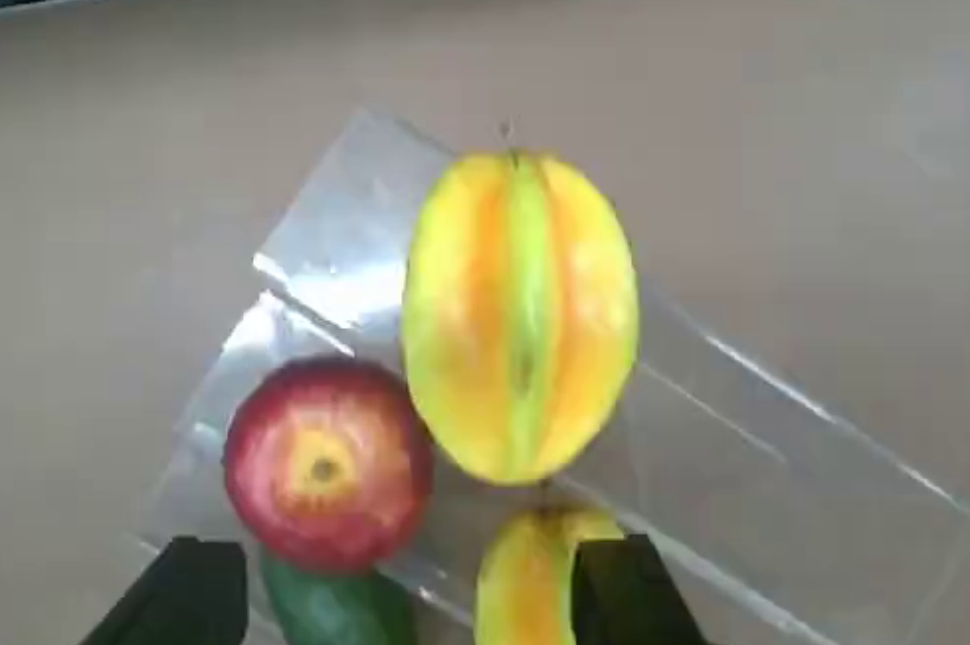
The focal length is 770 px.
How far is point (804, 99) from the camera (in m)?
0.444
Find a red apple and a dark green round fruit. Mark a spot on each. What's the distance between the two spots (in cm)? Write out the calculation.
Red apple: pixel (327, 452), depth ≈ 26.4 cm
Dark green round fruit: pixel (349, 626), depth ≈ 34.1 cm
Offset in the image plane ≈ 9.2 cm
Depth offset = 34.1 − 26.4 = 7.7 cm
Distance = √(offset in the image plane² + depth offset²) = √(9.2² + 7.7²) = 12.0 cm
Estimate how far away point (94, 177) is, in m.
0.409
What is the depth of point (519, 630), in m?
0.287
